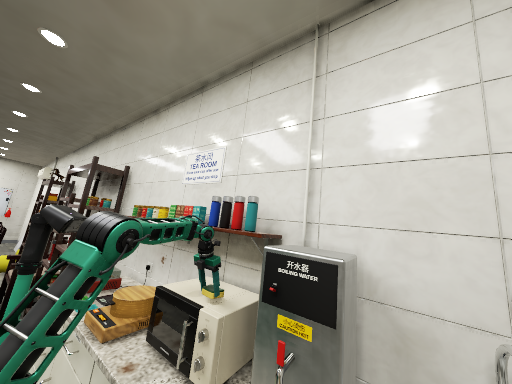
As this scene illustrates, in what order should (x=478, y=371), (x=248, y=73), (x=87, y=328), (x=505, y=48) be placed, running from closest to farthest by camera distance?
1. (x=478, y=371)
2. (x=505, y=48)
3. (x=87, y=328)
4. (x=248, y=73)

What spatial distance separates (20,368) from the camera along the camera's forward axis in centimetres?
32.9

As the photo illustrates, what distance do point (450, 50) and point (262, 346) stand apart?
1.43 m

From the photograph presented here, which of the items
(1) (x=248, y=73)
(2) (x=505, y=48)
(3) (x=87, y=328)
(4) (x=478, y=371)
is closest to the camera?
(4) (x=478, y=371)

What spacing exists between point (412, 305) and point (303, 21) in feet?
5.37

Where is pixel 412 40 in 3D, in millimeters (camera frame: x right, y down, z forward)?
(757, -733, 912)

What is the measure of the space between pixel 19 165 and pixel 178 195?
8986 mm

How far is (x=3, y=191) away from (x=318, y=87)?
10169mm

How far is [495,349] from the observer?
1.931 ft

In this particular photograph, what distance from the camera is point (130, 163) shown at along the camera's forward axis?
249.8 cm

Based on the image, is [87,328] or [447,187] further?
[87,328]

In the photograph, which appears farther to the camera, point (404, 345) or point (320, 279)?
point (404, 345)

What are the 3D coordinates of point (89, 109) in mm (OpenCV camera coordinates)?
(-2298, -1139, 2602)

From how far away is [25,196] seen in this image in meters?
6.66

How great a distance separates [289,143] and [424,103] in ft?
2.10

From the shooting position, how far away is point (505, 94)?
2.286ft

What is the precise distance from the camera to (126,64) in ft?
5.70

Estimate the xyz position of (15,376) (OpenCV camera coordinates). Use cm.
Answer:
(-41.4, 31.8, 32.4)

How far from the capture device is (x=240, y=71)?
1.61 metres

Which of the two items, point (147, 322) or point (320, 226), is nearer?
point (320, 226)

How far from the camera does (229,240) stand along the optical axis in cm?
127.7

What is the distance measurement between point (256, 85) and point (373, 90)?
2.737 feet

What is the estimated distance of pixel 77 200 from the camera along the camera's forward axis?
7.814 feet
